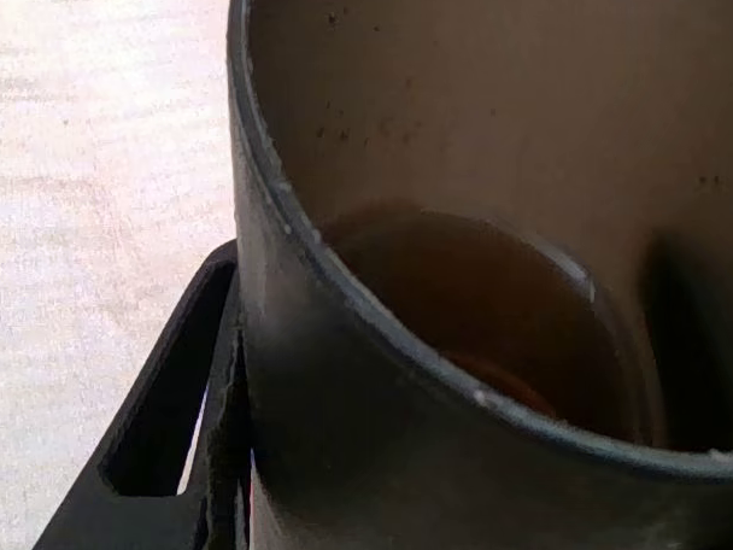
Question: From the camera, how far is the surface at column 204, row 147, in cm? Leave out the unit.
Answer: 21.0

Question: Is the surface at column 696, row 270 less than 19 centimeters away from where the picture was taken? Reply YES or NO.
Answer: YES

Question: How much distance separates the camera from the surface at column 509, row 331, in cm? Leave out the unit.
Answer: 12.1

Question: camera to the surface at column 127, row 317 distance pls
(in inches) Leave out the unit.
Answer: 6.8

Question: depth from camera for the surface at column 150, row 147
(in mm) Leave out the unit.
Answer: 205

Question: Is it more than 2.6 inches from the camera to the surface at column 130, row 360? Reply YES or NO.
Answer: YES

